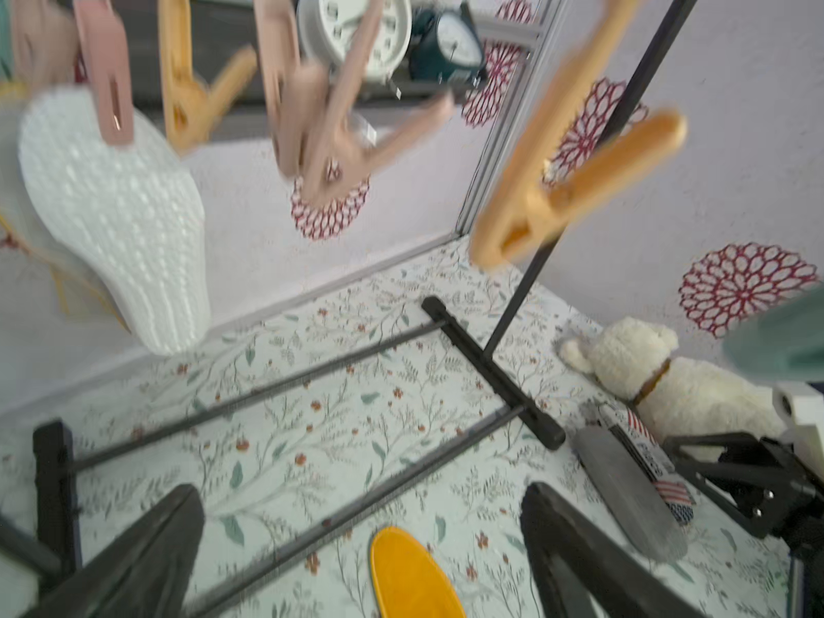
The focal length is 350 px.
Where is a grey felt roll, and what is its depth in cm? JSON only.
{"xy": [640, 511], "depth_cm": 42.9}
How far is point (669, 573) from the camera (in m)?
0.41
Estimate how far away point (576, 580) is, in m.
0.07
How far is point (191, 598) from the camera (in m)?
0.33
